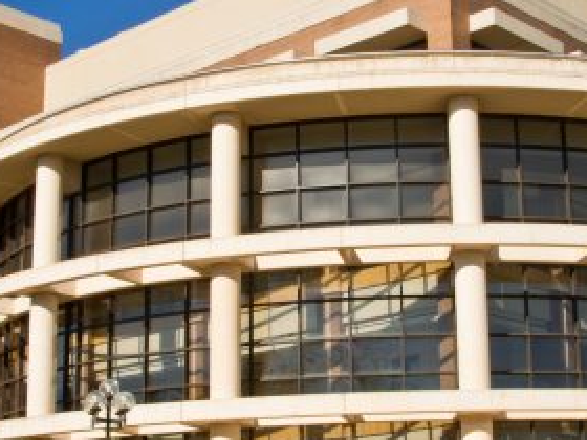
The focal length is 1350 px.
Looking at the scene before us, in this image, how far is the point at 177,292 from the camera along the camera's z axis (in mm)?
39058

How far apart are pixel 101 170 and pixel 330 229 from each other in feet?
31.6

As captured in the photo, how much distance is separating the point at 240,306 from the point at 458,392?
6860 millimetres

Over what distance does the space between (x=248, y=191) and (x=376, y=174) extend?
3747 millimetres

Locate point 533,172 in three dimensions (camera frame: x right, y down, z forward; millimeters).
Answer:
(6782, -1333, 37935)

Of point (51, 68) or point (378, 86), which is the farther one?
point (51, 68)

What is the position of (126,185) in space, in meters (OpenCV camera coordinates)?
(-5.04, -1.05, 40.98)

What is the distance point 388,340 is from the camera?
3600 cm

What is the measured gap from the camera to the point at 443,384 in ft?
117

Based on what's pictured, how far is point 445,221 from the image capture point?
3702 cm

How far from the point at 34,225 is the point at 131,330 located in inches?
184

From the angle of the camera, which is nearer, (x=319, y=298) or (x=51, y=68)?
(x=319, y=298)

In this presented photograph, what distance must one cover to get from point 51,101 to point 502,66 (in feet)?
89.6

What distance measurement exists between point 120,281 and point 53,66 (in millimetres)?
22526

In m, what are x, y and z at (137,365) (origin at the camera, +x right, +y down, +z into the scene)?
(-4.54, 4.24, 39.29)

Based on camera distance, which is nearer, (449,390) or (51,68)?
(449,390)

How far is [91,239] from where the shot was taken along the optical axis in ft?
136

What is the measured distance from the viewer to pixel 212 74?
37499 millimetres

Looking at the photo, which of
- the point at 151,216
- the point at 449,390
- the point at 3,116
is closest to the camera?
the point at 449,390

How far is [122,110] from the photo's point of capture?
38.6 meters

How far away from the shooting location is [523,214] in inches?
1468

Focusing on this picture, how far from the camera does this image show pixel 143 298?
39710mm

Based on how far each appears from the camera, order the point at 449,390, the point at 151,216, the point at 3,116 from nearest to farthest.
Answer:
the point at 449,390
the point at 151,216
the point at 3,116
